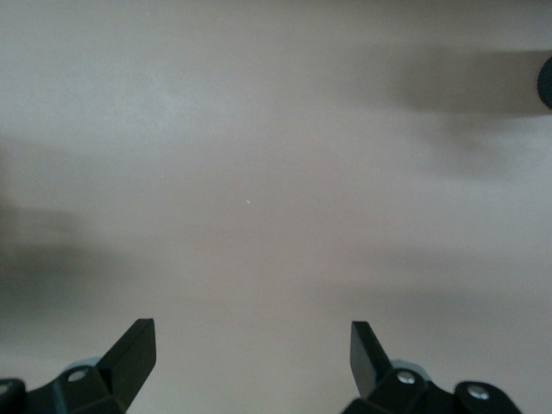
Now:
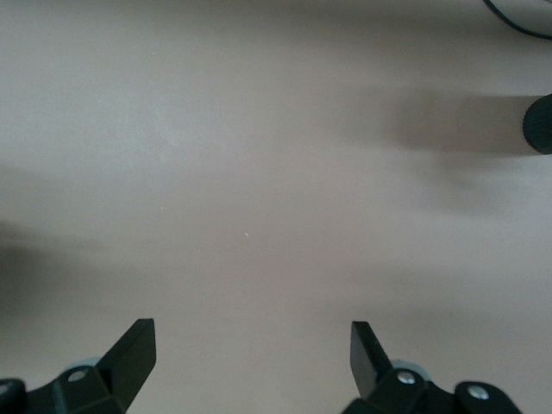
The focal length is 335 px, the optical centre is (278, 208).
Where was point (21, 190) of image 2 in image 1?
[22, 159]
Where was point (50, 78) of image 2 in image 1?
[42, 43]
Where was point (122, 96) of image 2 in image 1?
[117, 60]
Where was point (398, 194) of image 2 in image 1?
[404, 158]
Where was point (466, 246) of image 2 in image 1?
[473, 211]
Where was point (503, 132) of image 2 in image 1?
[516, 91]
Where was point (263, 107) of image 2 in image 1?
[263, 69]
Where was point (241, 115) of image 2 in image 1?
[240, 77]
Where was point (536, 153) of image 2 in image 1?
[551, 112]
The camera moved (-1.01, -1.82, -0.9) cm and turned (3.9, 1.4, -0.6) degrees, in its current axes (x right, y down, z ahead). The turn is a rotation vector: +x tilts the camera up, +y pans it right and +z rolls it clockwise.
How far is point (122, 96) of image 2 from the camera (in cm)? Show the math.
Same point in image 1: (117, 60)
Lens distortion: small
With the camera's turn undone = (117, 60) rotated by (-3.9, -1.4, 0.6) degrees = (113, 83)
Shift in y = 83 - 96 = -13 px
Pixels from centre = 83 - 208 = -125 px
Depth = (focal length × move down - pixels from centre × move ahead) / shift = (335 × (-1.82) - (-125) × (-0.9)) / (-13) = (-609.7 - 112.5) / (-13) = -722.2 / (-13) = 55.6 cm
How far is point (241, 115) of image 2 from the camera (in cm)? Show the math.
Same point in image 1: (240, 77)
Lens distortion: small
With the camera's turn undone = (240, 77) rotated by (-3.9, -1.4, 0.6) degrees = (234, 102)
Shift in y = 102 - 115 = -13 px
Pixels from centre = 102 - 208 = -106 px
Depth = (focal length × move down - pixels from centre × move ahead) / shift = (335 × (-1.82) - (-106) × (-0.9)) / (-13) = (-609.7 - 95.4) / (-13) = -705.1 / (-13) = 54.2 cm
